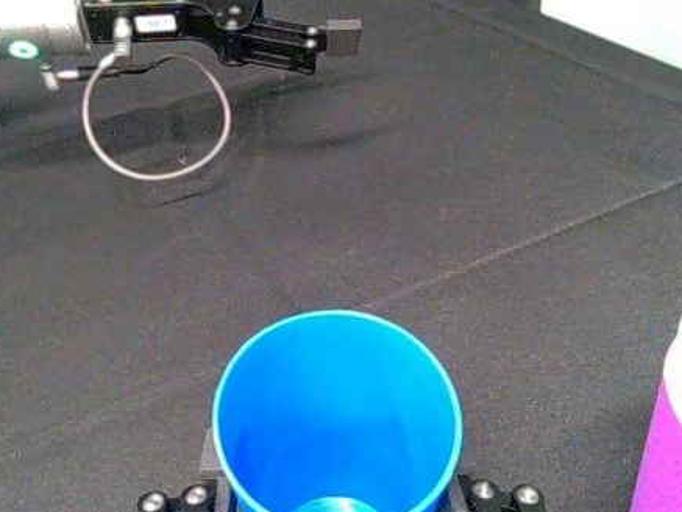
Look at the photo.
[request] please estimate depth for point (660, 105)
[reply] Around 42.6 cm
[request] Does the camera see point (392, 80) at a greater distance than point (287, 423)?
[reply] Yep
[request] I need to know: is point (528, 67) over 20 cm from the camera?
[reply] Yep
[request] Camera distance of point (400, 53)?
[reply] Around 52.3 cm
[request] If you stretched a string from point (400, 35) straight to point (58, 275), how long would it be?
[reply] Around 37.0 cm
